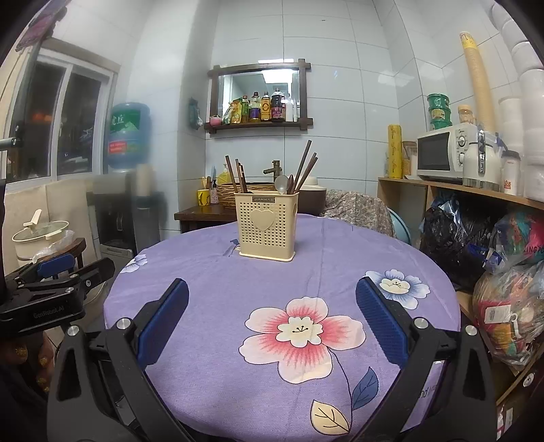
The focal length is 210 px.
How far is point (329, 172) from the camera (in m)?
1.408
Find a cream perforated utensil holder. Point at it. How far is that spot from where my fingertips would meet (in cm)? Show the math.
Where the fingertips would meet: pixel (273, 277), depth ~ 12.9 cm
Cream perforated utensil holder: pixel (265, 214), depth ~ 46.2 cm
Forward = object depth - fingertip depth = 46.2 - 12.9 = 33.3 cm
Right of the fingertips ~ -1.6 cm
Down from the fingertips ~ -5.0 cm
Total distance = sqrt(forward**2 + right**2 + down**2) = sqrt(33.3**2 + (-1.6)**2 + (-5.0)**2) = 33.7 cm
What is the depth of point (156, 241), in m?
1.163
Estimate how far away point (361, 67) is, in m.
1.190
